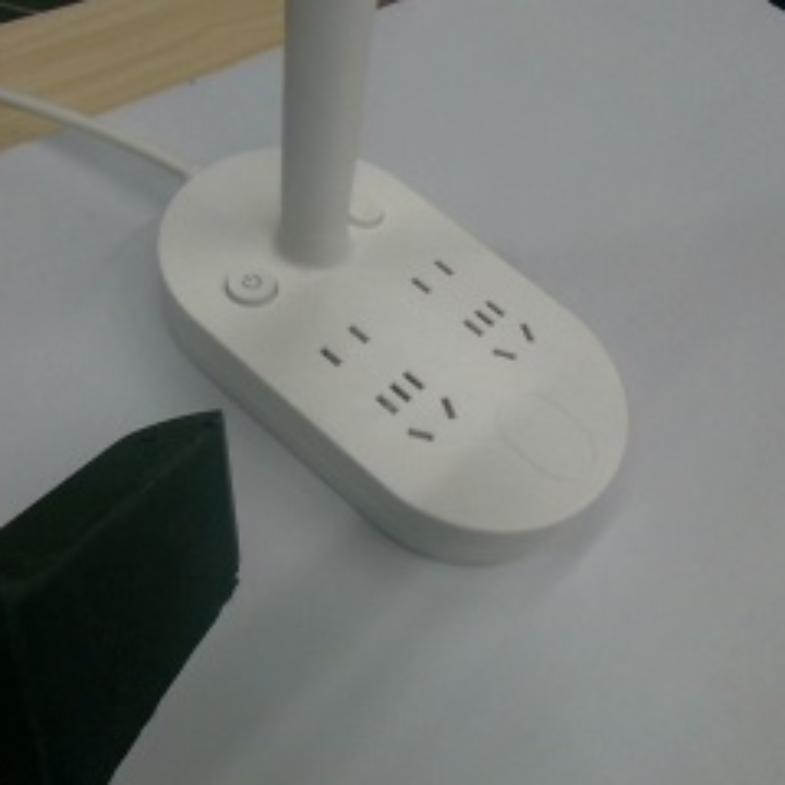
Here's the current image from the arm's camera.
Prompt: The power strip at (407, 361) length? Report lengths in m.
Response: Maybe 0.173 m.

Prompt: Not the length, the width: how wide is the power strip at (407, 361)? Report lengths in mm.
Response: 99 mm

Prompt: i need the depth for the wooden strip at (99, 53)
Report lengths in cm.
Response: The wooden strip at (99, 53) sits about 33.7 cm away.

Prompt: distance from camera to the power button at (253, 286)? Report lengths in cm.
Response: The power button at (253, 286) sits about 22.7 cm away.

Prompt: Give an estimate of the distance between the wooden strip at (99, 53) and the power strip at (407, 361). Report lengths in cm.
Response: It's about 24.6 cm.

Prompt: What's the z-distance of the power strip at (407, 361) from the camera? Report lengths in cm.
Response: It's about 22.9 cm away.

